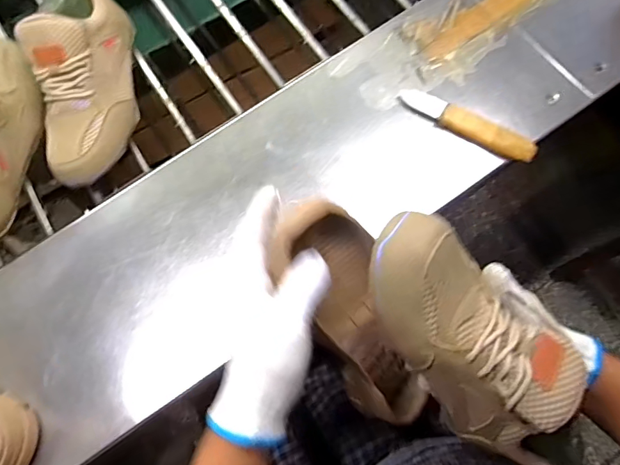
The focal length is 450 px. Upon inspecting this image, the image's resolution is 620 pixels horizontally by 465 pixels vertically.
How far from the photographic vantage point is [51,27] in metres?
0.49

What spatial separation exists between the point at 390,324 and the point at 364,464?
0.937 feet

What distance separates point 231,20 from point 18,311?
1.509ft

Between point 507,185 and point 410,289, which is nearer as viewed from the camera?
point 410,289

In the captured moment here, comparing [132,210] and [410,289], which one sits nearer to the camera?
[410,289]

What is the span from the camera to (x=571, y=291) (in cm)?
119.0

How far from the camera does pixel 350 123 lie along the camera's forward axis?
532 millimetres

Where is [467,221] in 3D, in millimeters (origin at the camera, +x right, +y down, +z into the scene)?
(428, -29, 1224)

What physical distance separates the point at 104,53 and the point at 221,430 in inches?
17.98

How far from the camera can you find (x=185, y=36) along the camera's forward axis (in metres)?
0.62

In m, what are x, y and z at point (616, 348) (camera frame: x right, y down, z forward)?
(0.777, 0.294, 1.143)

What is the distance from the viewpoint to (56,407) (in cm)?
45.6

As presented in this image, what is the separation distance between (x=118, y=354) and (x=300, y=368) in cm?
23.7

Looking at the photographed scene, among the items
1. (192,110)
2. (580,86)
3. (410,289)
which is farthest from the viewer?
(192,110)

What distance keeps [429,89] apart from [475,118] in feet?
0.23

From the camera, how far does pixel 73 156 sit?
0.51 meters

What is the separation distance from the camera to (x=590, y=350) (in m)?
0.40

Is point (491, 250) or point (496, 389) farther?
point (491, 250)

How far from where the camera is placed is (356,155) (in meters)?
0.52

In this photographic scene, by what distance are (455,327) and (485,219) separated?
38.38 inches

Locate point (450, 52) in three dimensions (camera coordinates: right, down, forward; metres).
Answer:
(0.171, -0.221, 0.553)

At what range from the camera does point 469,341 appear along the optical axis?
322mm

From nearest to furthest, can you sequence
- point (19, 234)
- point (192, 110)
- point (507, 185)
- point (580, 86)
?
point (580, 86) → point (19, 234) → point (192, 110) → point (507, 185)
